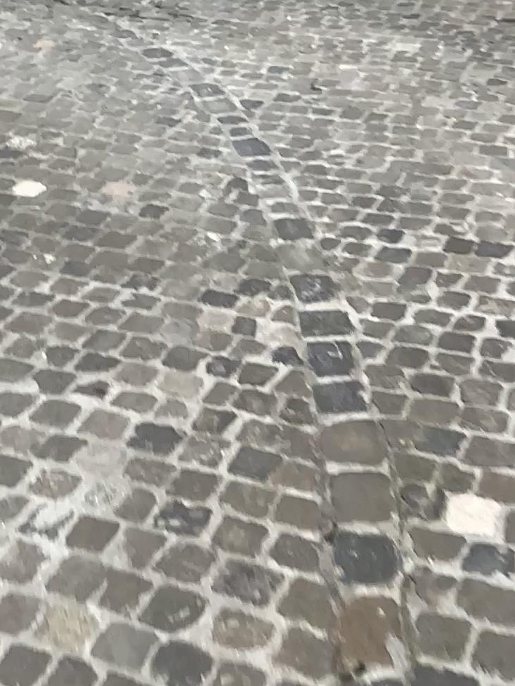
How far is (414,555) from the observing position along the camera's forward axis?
80.5 inches

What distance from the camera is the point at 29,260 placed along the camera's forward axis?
9.93ft

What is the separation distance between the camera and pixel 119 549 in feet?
6.73

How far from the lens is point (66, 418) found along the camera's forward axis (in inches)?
94.4

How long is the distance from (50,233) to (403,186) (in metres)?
1.10

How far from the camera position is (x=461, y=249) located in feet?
10.1

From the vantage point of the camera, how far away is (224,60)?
180 inches

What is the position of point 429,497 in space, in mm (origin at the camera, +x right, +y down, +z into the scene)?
(328, 293, 2177)

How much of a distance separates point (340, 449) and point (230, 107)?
210 centimetres

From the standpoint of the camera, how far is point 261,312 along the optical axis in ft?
9.21

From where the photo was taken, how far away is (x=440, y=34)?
4934 millimetres

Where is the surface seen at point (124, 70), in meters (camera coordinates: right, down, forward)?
(-0.53, -1.09, 4.43)

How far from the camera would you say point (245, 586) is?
198cm

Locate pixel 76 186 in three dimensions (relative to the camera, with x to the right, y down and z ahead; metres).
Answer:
(-0.56, -0.49, 3.46)
